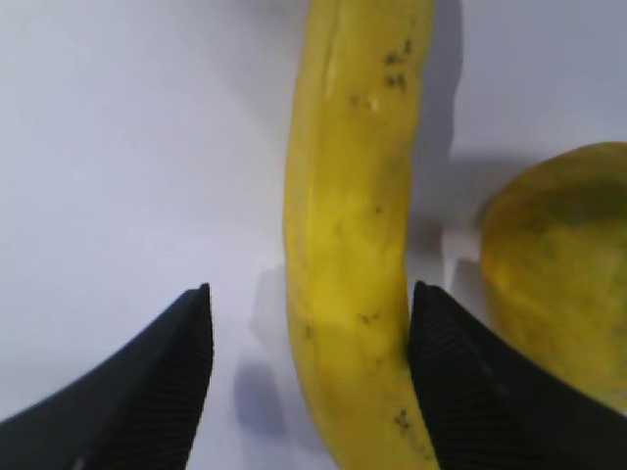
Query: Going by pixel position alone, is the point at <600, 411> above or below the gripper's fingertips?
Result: below
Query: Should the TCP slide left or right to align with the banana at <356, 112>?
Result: right
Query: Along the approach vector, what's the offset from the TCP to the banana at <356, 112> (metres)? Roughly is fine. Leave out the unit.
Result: 0.02
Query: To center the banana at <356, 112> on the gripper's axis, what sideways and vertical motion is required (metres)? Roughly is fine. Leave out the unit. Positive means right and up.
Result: [0.01, 0.05]
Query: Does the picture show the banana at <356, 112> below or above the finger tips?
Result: above
